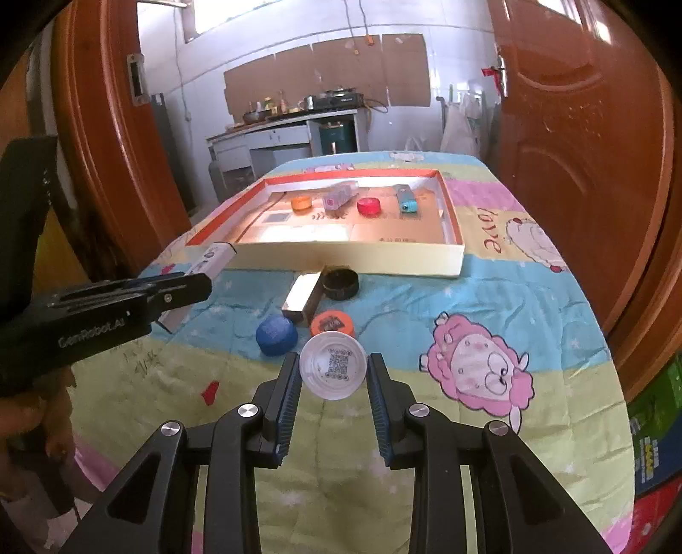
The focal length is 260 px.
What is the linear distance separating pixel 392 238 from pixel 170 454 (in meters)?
0.263

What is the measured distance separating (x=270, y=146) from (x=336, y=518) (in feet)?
6.502

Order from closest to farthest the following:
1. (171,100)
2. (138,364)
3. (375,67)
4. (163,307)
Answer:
(163,307), (138,364), (375,67), (171,100)

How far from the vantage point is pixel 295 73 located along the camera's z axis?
1604 millimetres

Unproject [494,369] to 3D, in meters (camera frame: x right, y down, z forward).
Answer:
(0.102, 0.049, 0.143)

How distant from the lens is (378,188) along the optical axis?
385 mm

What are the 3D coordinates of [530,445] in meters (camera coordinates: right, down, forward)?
(0.110, 0.086, 0.099)

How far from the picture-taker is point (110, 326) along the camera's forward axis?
7.8cm

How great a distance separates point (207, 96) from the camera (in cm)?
182.9

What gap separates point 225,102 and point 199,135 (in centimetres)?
49.4

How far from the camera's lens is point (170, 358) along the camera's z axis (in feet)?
0.616

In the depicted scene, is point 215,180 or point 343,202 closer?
point 343,202

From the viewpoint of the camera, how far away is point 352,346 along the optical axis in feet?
0.361

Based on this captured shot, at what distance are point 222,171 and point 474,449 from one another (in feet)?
7.577

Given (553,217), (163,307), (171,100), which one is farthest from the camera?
(171,100)

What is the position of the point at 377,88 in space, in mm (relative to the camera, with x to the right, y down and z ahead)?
(325, -1583, 1578)

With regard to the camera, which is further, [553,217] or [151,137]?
[553,217]

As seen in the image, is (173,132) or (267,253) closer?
(267,253)

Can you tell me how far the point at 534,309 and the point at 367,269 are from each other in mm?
151

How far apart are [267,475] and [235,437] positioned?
0.082 m

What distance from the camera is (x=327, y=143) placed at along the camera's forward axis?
5.376 ft

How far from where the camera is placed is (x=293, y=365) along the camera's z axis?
0.101 metres

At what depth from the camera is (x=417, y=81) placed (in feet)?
4.792
